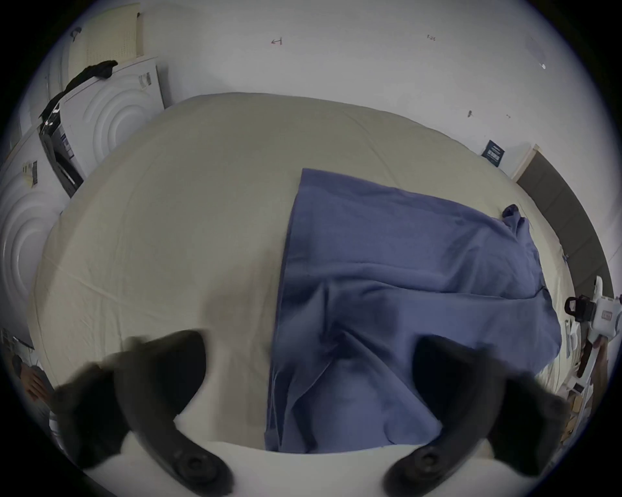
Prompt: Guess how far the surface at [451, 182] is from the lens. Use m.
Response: 0.311

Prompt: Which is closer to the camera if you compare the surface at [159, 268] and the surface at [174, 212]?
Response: surface at [159, 268]

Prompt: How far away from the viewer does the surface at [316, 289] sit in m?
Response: 0.155

